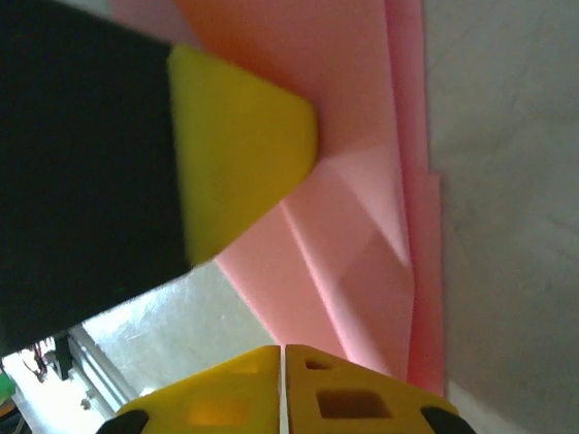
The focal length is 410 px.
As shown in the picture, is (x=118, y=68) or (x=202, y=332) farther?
(x=202, y=332)

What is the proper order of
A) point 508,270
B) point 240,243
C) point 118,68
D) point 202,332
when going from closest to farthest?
point 118,68 < point 508,270 < point 240,243 < point 202,332

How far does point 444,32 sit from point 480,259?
4.1 cm

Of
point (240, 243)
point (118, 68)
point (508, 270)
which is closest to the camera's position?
point (118, 68)

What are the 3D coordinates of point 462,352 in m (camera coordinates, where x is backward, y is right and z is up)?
(-0.087, 0.037, -0.029)

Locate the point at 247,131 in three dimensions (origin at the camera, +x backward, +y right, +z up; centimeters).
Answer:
(-6.8, -0.7, 1.4)

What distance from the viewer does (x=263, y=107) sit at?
70 millimetres

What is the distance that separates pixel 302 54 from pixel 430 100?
0.030m

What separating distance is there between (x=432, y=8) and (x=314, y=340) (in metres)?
0.087

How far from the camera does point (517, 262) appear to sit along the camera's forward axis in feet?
0.239

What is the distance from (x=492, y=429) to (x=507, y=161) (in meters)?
0.059

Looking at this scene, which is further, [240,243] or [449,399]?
[240,243]

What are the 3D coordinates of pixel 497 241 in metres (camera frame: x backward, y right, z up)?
(-0.074, 0.038, -0.004)

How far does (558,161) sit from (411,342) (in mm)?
51

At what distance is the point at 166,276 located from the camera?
0.064m

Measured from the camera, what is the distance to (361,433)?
0.059 metres

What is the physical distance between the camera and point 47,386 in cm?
44.2

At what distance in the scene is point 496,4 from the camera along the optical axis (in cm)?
6.2

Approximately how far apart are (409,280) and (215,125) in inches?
2.10

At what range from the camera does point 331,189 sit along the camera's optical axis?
93mm

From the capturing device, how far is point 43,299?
5.8 centimetres

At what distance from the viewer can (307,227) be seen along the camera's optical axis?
102 mm

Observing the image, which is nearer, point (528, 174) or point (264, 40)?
point (528, 174)
